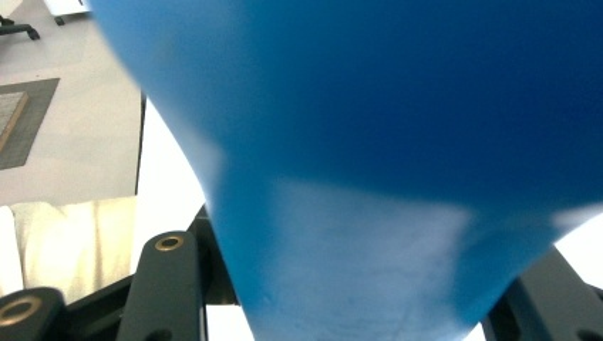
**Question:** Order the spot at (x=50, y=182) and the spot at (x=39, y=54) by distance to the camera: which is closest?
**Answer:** The spot at (x=50, y=182).

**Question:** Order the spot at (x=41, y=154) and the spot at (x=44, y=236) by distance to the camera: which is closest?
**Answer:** The spot at (x=44, y=236).

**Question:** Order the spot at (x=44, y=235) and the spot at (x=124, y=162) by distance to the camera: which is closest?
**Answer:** The spot at (x=44, y=235).

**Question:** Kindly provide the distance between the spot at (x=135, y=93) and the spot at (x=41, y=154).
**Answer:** 0.54 meters.

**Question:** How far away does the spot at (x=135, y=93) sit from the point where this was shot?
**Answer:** 1.72 meters.

